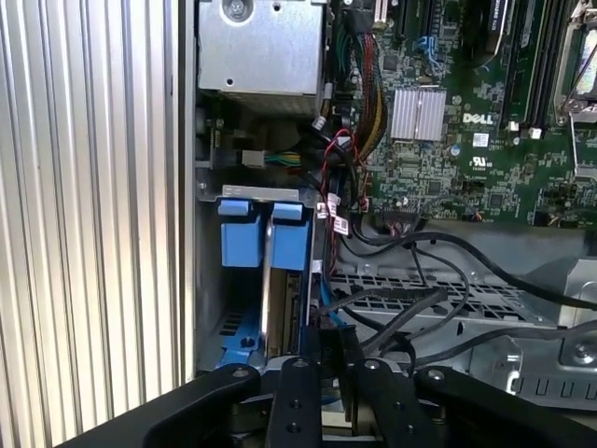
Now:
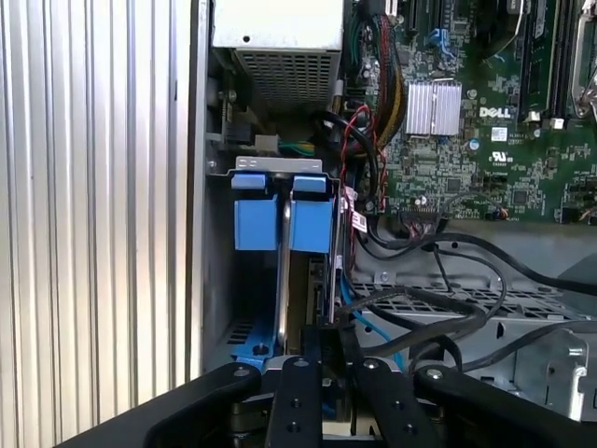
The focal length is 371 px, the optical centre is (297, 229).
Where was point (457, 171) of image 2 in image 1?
[438, 174]
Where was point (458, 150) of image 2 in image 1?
[440, 154]
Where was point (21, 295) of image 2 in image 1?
[36, 276]
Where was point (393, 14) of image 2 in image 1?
[382, 20]
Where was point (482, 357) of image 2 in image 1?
[442, 351]
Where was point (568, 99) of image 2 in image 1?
[550, 107]
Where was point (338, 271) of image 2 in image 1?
[317, 275]
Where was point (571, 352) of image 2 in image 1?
[509, 358]
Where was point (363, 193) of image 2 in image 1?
[346, 198]
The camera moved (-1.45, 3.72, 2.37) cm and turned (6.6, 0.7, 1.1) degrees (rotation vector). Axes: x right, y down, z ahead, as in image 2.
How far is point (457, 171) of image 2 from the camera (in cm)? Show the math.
Same point in image 1: (438, 174)
Lens distortion: small
Without the rotation = (438, 174) rotated by (-6.6, -0.7, -1.1) degrees = (431, 215)
Shift in y = 215 − 171 = 44 px
Pixels from centre = 215 − 229 = -14 px
Depth = (focal length × move down − pixels from centre × move ahead) / shift = (371 × 3.72 − (-14) × 2.37) / 44 = (1380.12 − (-33.18)) / 44 = 1413.3 / 44 = 32.1 cm
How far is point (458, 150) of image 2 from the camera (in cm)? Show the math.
Same point in image 1: (440, 154)
Lens distortion: small
Without the rotation = (440, 154) rotated by (-6.6, -0.7, -1.1) degrees = (431, 195)
Shift in y = 195 − 150 = 45 px
Pixels from centre = 195 − 229 = -34 px
Depth = (focal length × move down − pixels from centre × move ahead) / shift = (371 × 3.72 − (-34) × 2.37) / 45 = (1380.12 − (-80.58)) / 45 = 1460.7 / 45 = 32.5 cm
